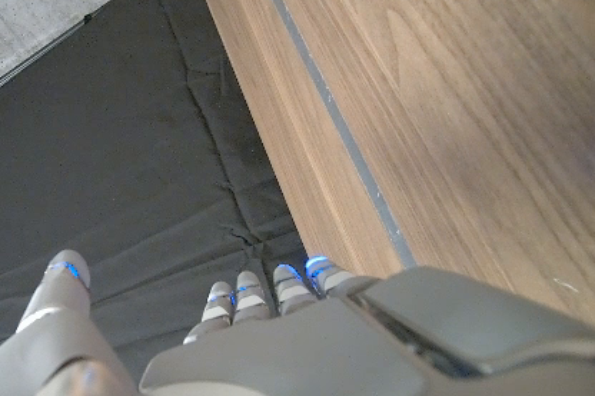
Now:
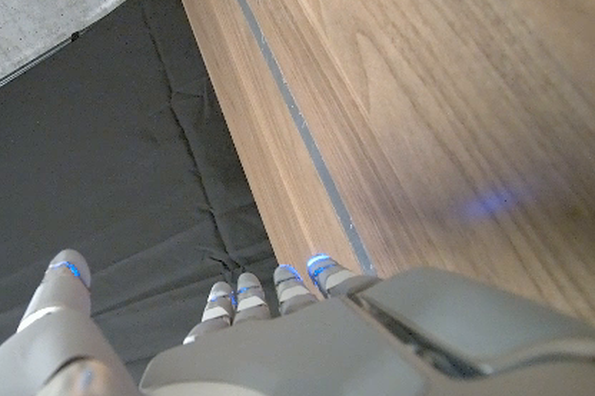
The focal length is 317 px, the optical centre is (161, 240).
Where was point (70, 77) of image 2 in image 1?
[85, 61]
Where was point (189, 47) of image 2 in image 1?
[204, 24]
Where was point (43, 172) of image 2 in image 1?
[63, 157]
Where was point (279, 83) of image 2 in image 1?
[305, 58]
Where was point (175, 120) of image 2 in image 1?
[192, 99]
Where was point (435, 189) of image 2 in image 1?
[462, 154]
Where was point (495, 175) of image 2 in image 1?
[519, 137]
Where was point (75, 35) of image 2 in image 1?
[87, 17]
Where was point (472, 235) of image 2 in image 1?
[497, 193]
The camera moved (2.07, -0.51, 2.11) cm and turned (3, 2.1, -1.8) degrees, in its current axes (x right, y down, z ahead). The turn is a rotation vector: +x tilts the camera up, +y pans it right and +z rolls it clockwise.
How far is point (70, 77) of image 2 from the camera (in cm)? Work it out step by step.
Match in image 1: (85, 61)
Lens distortion: small, but non-square pixels can throw off triangulation
Depth by eye ≈ 89.1 cm
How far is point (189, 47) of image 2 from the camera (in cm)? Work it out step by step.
Match in image 1: (204, 24)
Lens distortion: small, but non-square pixels can throw off triangulation
Depth by eye ≈ 75.4 cm
